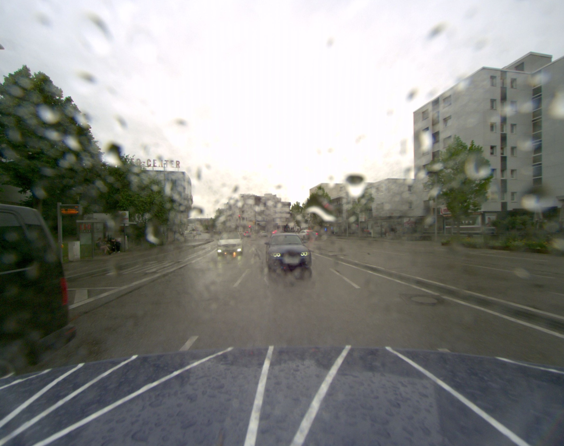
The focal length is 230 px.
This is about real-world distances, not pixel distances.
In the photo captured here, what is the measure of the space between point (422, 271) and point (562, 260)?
6.54 meters

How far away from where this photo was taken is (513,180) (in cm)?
2937

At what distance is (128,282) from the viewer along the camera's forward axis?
26.4ft

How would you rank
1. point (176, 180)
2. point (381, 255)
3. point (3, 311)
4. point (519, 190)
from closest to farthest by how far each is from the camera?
point (3, 311) → point (381, 255) → point (519, 190) → point (176, 180)

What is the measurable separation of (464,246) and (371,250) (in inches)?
231

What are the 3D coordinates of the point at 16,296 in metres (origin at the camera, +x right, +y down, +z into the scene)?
(-2.50, 0.69, 2.00)

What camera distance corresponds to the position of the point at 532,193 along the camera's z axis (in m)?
29.9

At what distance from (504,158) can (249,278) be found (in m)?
36.4

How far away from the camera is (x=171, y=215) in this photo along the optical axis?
24964 millimetres

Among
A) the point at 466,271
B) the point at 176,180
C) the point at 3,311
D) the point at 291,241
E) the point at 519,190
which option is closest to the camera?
the point at 3,311

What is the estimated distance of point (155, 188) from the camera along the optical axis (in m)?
24.8

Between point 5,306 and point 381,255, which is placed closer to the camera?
point 5,306

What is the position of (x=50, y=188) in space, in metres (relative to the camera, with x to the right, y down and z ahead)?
(-22.02, -3.21, 20.80)

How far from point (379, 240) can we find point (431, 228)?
16026 millimetres

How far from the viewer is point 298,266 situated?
29.6 feet

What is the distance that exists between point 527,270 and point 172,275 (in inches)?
498

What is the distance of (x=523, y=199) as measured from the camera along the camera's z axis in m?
29.6

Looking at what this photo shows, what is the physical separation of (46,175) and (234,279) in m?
22.5

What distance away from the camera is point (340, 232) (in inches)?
2056

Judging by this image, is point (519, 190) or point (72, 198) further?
point (519, 190)

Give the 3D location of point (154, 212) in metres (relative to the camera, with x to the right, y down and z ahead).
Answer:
(-14.94, -1.19, 25.92)

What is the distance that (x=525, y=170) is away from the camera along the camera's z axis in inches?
1174

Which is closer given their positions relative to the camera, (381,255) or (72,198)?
(381,255)
